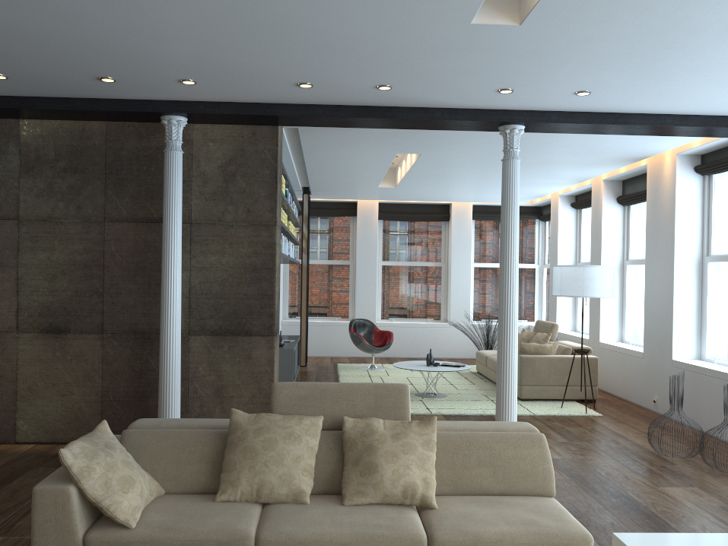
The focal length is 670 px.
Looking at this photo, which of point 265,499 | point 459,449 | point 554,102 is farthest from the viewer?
point 554,102

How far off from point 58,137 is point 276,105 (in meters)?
2.02

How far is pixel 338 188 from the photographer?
11.2m

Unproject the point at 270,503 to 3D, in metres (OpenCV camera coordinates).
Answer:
(-0.48, 1.17, 3.42)

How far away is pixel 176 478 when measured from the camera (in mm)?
3537

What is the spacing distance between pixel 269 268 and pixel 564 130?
2.92 metres

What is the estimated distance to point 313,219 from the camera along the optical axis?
1325 cm

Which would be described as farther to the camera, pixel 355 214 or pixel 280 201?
pixel 355 214

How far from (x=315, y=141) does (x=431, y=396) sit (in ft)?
11.7

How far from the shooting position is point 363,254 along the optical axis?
1293 centimetres

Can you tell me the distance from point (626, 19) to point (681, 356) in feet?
16.6

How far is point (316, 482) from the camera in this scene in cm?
357

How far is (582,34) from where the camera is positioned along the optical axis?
13.1 feet

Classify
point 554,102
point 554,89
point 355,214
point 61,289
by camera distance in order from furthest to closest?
point 355,214 → point 61,289 → point 554,102 → point 554,89

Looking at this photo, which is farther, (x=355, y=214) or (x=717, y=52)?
(x=355, y=214)

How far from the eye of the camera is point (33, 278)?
5.98 m

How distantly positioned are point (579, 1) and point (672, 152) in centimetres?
489

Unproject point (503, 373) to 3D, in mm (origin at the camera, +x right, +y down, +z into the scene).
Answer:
(1221, 880, 5897)

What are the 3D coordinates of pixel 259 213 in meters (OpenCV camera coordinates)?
(-0.94, -0.54, 6.09)

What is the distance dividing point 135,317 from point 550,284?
7942mm

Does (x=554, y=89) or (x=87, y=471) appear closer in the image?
(x=87, y=471)

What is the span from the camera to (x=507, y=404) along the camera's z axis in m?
5.89

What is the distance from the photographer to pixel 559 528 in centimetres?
318
